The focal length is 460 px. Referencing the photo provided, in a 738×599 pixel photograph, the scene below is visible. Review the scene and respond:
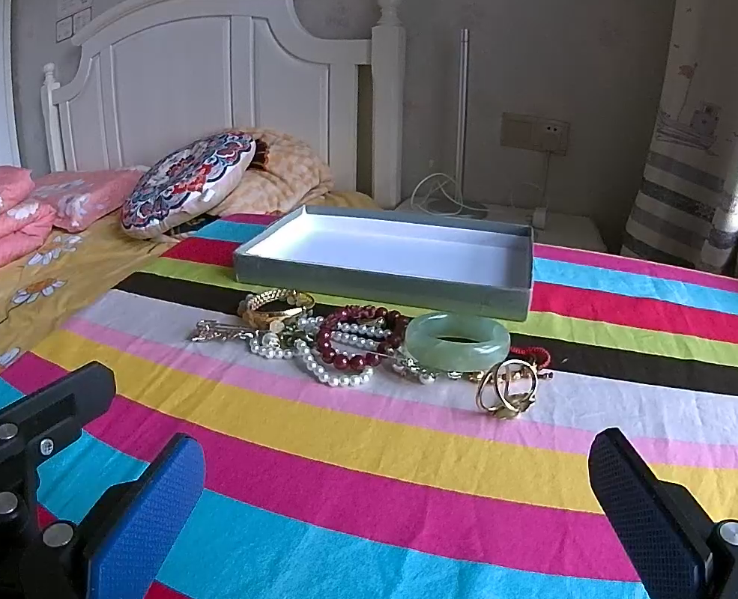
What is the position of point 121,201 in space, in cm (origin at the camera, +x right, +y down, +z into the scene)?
(-80.5, -32.0, 132.3)

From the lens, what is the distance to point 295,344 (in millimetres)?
353

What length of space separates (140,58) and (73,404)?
1626 millimetres

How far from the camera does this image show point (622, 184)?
1.048 metres

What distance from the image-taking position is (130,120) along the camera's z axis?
56.09 inches

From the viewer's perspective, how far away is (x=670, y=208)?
0.750 meters

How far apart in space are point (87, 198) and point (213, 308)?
111.4 cm

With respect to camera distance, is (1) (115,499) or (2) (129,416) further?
(2) (129,416)

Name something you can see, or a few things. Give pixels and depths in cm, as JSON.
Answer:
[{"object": "empty tray", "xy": [388, 254], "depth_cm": 52.7}]

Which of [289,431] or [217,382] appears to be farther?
[217,382]

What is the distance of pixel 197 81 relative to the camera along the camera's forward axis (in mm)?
1277

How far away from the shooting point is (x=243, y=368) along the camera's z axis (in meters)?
0.345

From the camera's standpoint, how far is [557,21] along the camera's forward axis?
92.2 centimetres

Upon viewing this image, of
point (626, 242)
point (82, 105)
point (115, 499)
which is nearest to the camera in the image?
point (115, 499)

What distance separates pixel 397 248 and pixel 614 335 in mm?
268

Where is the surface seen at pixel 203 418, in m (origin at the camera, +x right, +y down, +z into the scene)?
(-0.114, 0.080, 0.295)

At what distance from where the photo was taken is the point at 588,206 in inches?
43.53

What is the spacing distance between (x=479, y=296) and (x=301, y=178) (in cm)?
88.7
